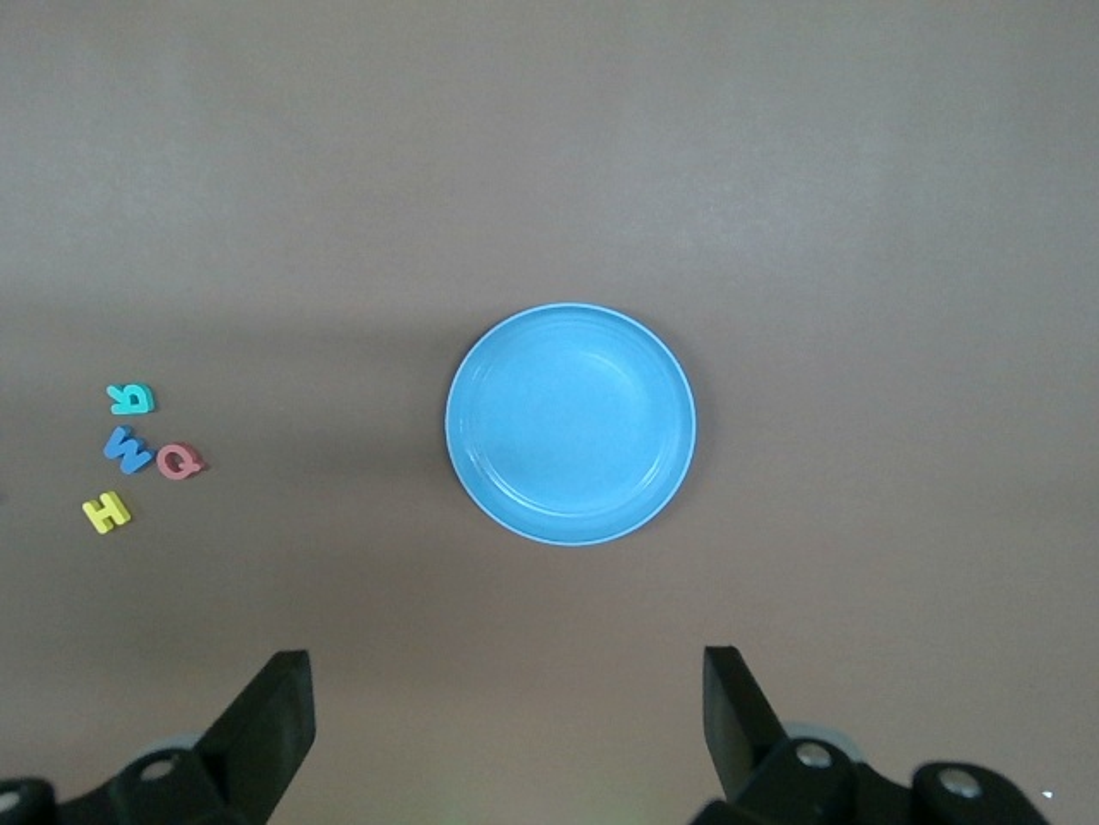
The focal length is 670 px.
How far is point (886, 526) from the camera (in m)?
0.55
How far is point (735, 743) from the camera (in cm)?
12.2
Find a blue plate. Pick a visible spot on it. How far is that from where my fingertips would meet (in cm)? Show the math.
Where the fingertips would meet: pixel (509, 657), depth ≈ 16.4 cm
Blue plate: pixel (572, 423), depth ≈ 54.4 cm
Forward = object depth - fingertip depth = 54.4 - 16.4 = 38.0 cm
Right of the fingertips ≈ 2.6 cm
Down from the fingertips ≈ -5.3 cm
Total distance = sqrt(forward^2 + right^2 + down^2) = sqrt(38.0^2 + 2.6^2 + (-5.3)^2) = 38.5 cm
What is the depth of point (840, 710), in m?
0.59
